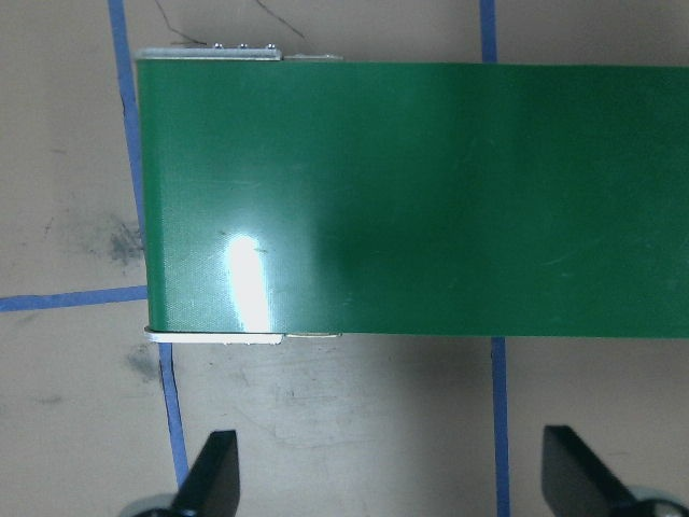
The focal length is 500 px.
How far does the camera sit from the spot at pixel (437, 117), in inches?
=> 10.6
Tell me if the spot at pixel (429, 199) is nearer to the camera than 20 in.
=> yes
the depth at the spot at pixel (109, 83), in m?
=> 0.333
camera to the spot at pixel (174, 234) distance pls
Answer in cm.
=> 27.9
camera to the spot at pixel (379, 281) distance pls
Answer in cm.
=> 28.2
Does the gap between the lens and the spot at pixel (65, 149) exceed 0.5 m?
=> no
